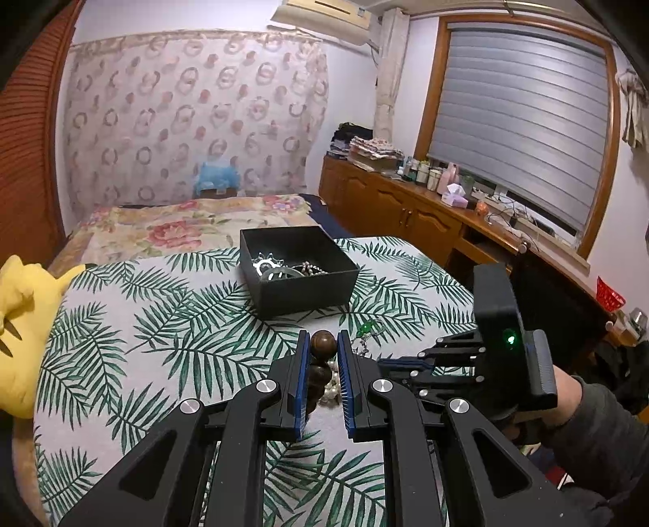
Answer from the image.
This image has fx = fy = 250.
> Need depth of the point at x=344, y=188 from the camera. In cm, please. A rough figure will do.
204 cm
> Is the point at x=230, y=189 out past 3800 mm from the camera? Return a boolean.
false
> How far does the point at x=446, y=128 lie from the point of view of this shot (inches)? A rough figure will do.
60 in
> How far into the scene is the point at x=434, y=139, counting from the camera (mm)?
1669 mm
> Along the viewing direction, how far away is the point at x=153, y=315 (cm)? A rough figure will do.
25 cm
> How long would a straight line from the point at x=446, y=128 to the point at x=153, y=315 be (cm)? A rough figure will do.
211 cm
